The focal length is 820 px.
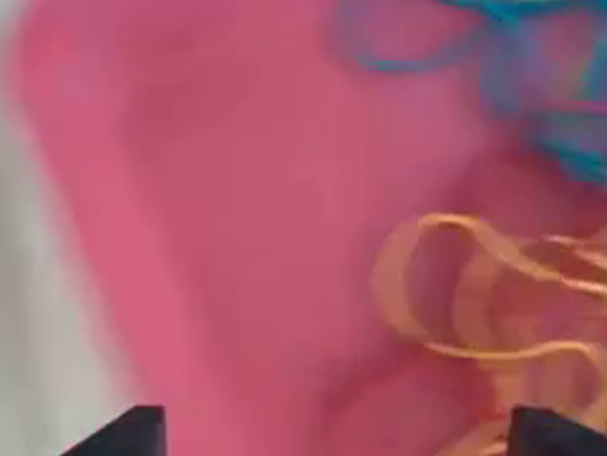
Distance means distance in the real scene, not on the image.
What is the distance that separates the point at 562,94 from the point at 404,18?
51 millimetres

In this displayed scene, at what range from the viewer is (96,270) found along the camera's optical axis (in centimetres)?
24.3

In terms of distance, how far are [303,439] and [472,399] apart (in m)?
0.051

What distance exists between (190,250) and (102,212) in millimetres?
29

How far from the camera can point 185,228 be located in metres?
0.244

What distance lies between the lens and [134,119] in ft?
0.804

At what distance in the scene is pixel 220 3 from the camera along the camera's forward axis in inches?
9.75

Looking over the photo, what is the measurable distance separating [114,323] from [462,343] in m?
0.103

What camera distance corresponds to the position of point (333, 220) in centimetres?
24.4

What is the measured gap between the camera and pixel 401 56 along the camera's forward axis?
24.7cm

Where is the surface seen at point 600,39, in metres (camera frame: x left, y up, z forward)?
(-0.086, 0.054, 0.247)

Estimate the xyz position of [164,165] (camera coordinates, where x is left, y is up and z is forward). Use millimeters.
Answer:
(41, 18, 245)

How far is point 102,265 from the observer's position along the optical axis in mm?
243

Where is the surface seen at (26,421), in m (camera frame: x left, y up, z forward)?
(0.084, -0.059, 0.240)

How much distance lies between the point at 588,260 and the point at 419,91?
0.226 ft

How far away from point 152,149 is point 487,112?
0.099 metres

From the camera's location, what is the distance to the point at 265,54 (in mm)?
247

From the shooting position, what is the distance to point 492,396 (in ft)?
0.786
